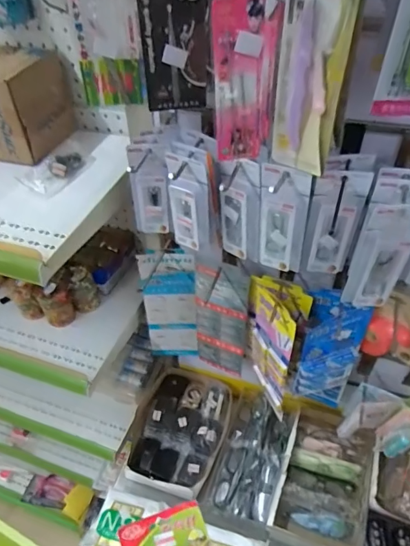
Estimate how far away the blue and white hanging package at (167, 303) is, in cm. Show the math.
Opposite edges: (165, 251), (176, 356)
Real size ≈ 20.7 cm
Size in pixels = sqrt((176 - 165)^2 + (356 - 251)^2) = 106 px
Focal length ≈ 430 px
Distance = focal length * real size / size in pixels = 430 * 20.7 / 106 = 84.0 cm
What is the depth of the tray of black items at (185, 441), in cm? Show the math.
Opposite edges: (200, 375), (159, 490)
Real size ≈ 28.4 cm
Size in pixels = sqrt((200 - 159)^2 + (490 - 375)^2) = 122 px
Distance = focal length * real size / size in pixels = 430 * 28.4 / 122 = 100.1 cm
